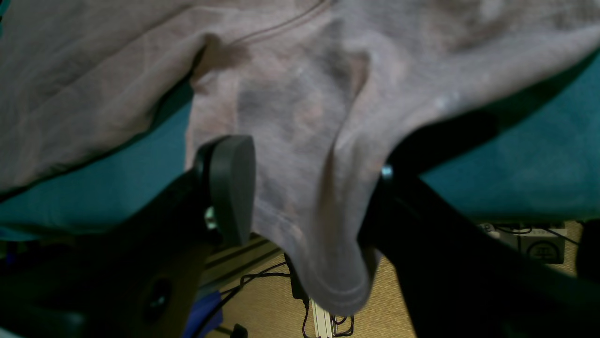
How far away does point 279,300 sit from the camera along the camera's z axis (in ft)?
3.20

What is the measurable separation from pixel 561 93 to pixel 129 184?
22.4cm

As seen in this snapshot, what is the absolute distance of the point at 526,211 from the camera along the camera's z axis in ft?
0.31

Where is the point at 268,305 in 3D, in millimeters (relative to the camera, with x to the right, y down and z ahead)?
(-123, 529, 995)

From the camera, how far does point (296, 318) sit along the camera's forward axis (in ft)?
3.12

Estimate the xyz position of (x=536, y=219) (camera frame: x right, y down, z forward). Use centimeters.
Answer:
(8.8, 1.9, 9.5)

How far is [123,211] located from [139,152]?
0.142 feet

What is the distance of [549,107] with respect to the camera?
0.09m

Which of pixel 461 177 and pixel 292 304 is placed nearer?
pixel 461 177

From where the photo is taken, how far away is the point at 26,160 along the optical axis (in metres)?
0.21

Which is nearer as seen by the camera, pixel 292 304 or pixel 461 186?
pixel 461 186

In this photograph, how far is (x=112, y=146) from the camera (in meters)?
0.17

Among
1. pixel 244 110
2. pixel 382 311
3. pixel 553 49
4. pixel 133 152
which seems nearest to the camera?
pixel 553 49

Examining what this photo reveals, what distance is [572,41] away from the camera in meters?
0.08

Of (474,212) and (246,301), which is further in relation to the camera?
(246,301)

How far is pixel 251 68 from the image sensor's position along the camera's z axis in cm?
12.0

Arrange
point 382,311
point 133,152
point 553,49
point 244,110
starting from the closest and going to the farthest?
point 553,49
point 244,110
point 133,152
point 382,311

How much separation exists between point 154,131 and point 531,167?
19.1 centimetres

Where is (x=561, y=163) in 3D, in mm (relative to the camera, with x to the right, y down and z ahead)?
(89, -2, 87)

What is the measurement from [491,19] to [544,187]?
0.06m

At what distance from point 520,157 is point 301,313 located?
39.69 inches

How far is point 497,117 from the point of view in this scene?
0.09 m

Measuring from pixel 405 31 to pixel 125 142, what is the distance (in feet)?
0.59
